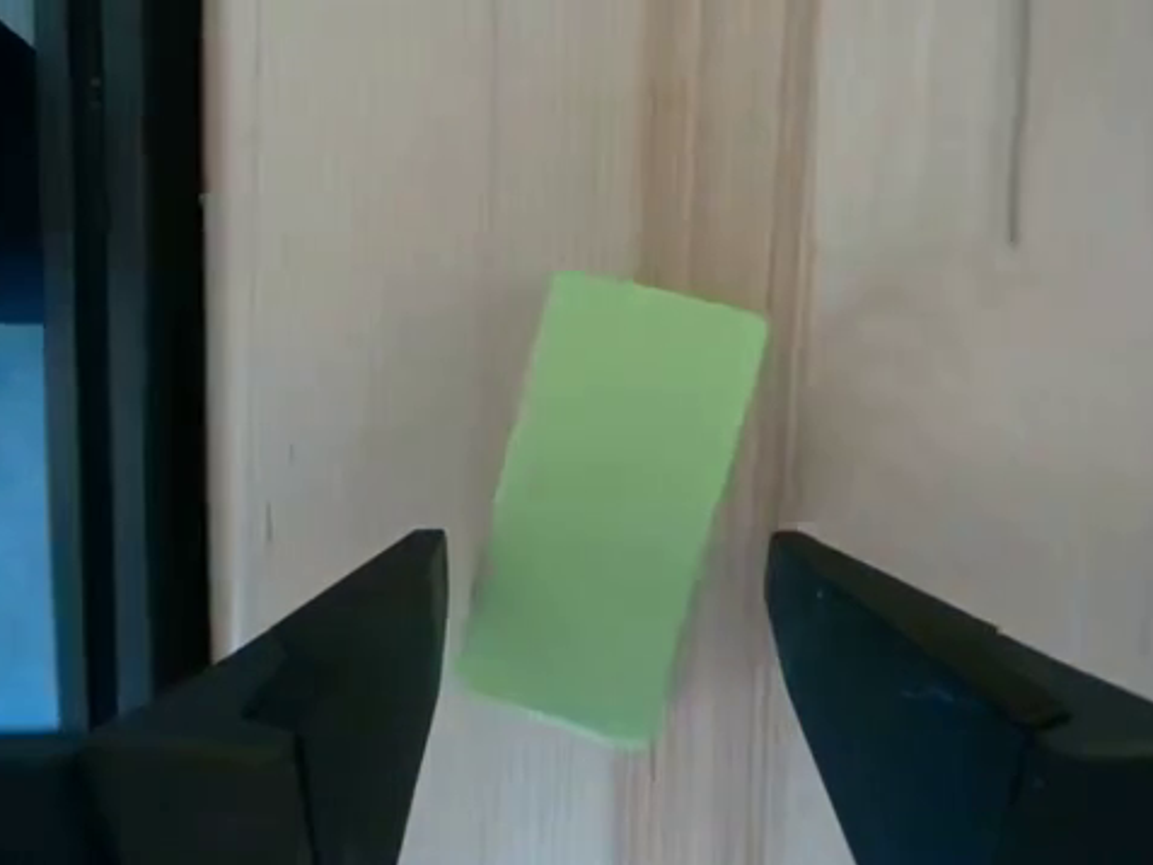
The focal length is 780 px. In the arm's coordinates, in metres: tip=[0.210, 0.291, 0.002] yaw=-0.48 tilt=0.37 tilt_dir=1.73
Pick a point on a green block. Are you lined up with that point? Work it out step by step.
Green block: pixel (646, 361)
Where the gripper would land: (624, 566)
Error right in the picture ≈ 0.003 m
Error up in the picture ≈ 0.029 m
Picture right, in the arm's axes = (cos(yaw), sin(yaw)) = (cos(-0.48), sin(-0.48)) = (0.887, -0.462)
Picture up, in the arm's axes = (-sin(yaw), cos(yaw)) = (0.462, 0.887)
Move = error right * picture right + error up * picture up = 0.003 * (0.887, -0.462) + 0.029 * (0.462, 0.887) = (0.016, 0.024) m
Target = tip + move = (0.210, 0.291) + (0.016, 0.024) = (0.226, 0.315) m
Length of the move = sqrt(0.016^2 + 0.024^2) = 0.029 m
Lined up (within 0.02 m)? 0.029 >= 0.02, so no
